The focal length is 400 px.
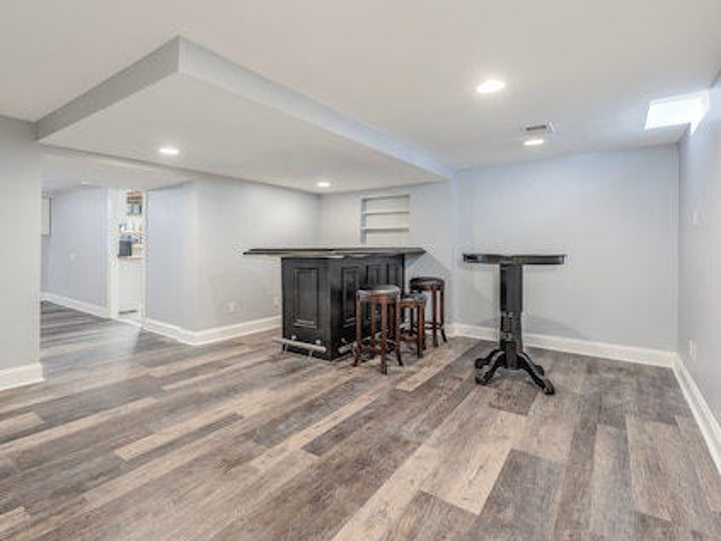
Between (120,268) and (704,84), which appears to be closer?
(704,84)

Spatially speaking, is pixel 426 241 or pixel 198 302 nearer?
pixel 198 302

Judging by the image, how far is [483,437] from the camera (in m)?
2.77

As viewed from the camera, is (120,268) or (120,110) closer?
(120,110)

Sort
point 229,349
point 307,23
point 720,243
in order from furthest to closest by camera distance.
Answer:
point 229,349 → point 720,243 → point 307,23

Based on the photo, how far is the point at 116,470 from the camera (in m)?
2.00

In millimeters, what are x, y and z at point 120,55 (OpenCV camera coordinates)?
(-1326, -1182, 1899)

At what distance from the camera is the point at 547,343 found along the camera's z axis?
5169 mm

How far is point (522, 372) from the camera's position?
417cm

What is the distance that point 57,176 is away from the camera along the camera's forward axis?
14.0 feet

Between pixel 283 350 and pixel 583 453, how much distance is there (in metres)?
2.79

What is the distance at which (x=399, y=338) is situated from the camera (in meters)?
4.17

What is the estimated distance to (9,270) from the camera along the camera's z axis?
279cm

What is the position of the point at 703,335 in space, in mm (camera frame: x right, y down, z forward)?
(2241, 406, 3280)

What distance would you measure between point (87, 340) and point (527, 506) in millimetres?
4651

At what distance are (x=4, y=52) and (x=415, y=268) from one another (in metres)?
4.88

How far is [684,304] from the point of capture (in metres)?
4.16

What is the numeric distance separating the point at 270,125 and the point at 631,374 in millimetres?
3966

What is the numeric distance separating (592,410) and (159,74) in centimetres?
365

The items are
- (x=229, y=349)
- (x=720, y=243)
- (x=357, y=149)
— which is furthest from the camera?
(x=229, y=349)

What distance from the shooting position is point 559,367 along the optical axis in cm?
442

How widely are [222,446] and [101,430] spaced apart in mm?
825

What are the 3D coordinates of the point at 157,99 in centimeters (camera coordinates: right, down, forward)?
(-123, -103, 214)
